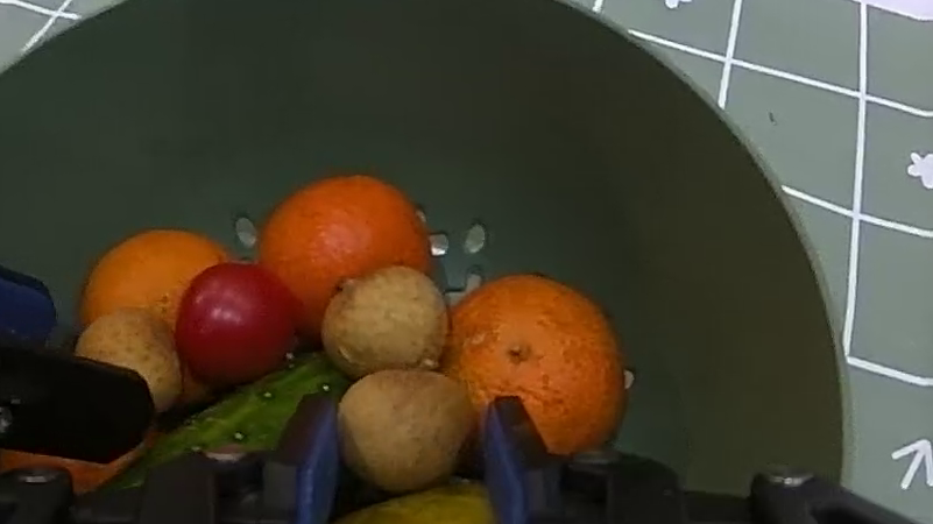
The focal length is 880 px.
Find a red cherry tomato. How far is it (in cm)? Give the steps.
Position in the image: (235, 331)
Endpoints: (229, 384), (244, 263)
Size in pixels = sqrt((244 - 229)^2 + (384 - 263)^2) = 122 px
True size: about 2.6 cm
Distance from the camera = focal length * true size / size in pixels = 880 * 2.6 / 122 = 18.8 cm
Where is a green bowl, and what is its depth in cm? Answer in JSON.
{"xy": [545, 142], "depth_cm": 20.0}
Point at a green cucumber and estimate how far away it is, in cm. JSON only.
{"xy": [248, 420], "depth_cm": 16.9}
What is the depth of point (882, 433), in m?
0.20
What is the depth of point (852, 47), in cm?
27.3
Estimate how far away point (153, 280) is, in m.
0.20
